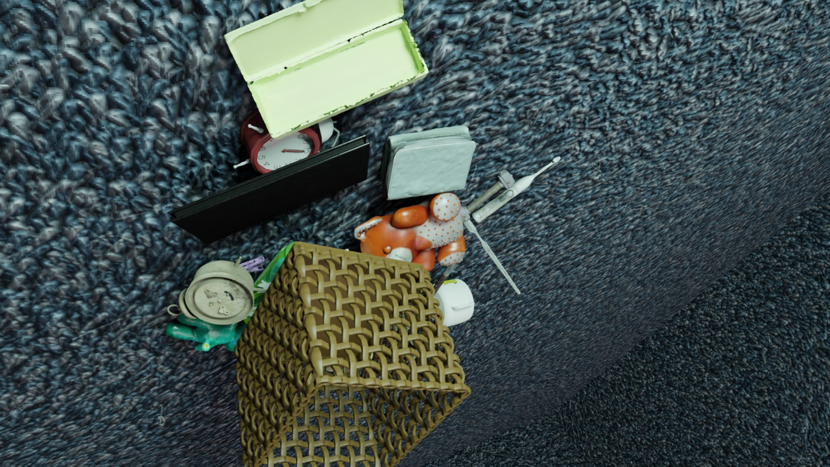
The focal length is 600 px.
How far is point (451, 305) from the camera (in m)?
1.21
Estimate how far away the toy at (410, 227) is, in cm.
94.9
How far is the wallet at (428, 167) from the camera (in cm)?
85.1
